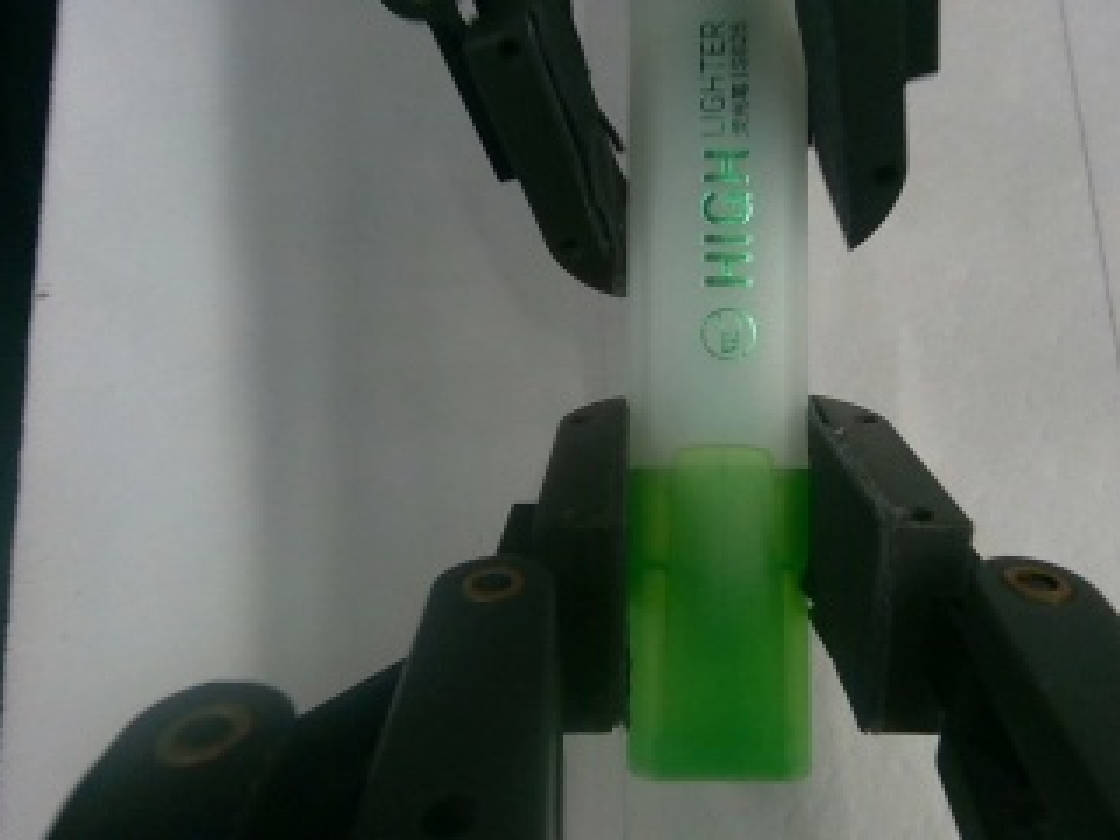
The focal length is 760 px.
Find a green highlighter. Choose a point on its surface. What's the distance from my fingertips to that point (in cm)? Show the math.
Where the fingertips would meet: pixel (709, 463), depth ~ 11.2 cm
Green highlighter: pixel (719, 649), depth ~ 8.3 cm
Ahead = object depth - fingertip depth = 8.3 - 11.2 = -2.9 cm
Right of the fingertips ~ -0.1 cm
Down from the fingertips ~ 1.8 cm
Total distance = sqrt(ahead**2 + right**2 + down**2) = sqrt((-2.9)**2 + (-0.1)**2 + 1.8**2) = 3.4 cm
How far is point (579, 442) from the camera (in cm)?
8.7
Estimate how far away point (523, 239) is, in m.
0.143
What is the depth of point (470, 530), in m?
0.135
